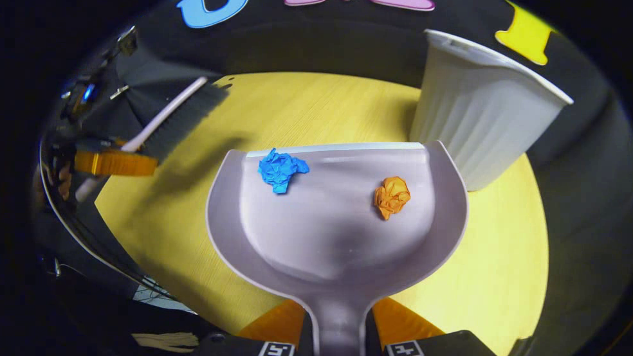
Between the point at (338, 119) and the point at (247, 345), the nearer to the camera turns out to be the point at (247, 345).
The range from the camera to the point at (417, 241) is 5.6 in.
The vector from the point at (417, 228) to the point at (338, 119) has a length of 8.3 in.
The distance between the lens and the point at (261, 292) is 6.4 in.
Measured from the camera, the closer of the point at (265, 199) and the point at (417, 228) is the point at (417, 228).
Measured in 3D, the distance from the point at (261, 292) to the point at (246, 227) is 2.9 in.
